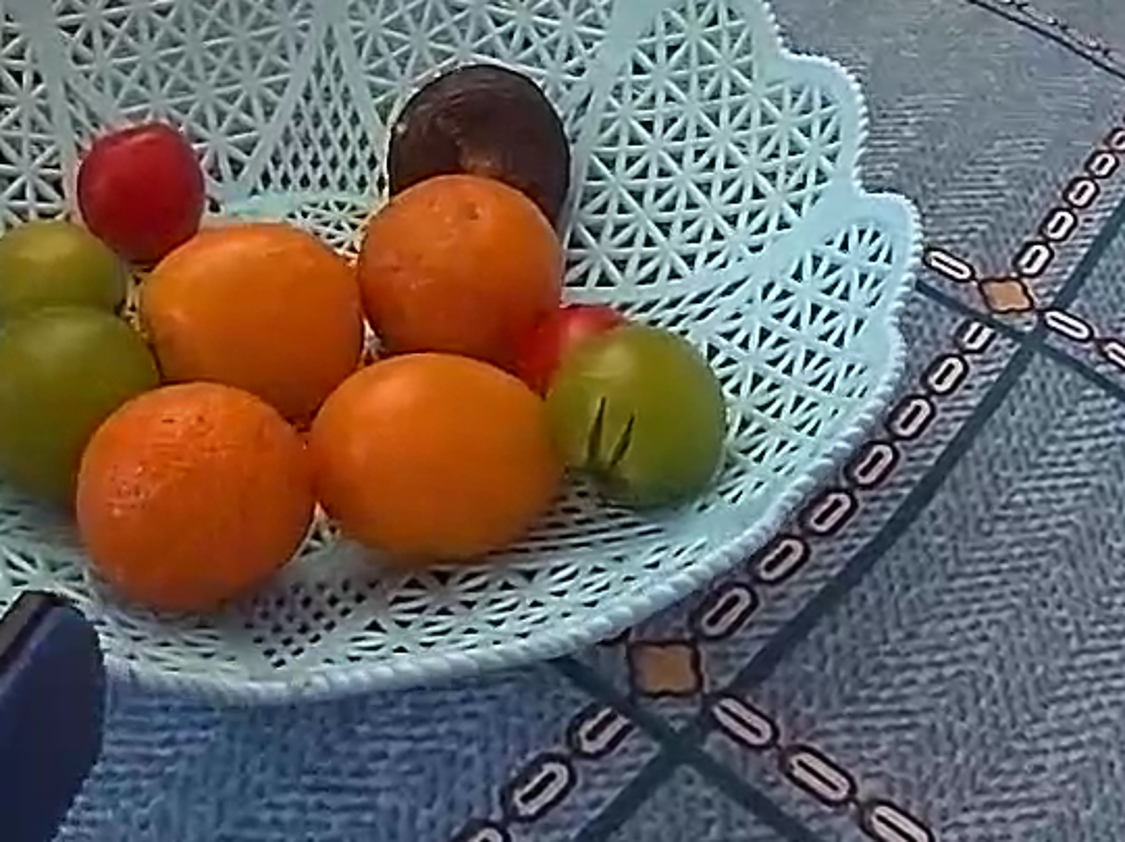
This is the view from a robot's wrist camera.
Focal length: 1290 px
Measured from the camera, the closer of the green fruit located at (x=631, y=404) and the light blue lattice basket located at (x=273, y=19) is the green fruit.
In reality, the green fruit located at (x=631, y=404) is 2.8 centimeters wide.
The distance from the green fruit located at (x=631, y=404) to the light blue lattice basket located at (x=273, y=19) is 15.2 centimeters.
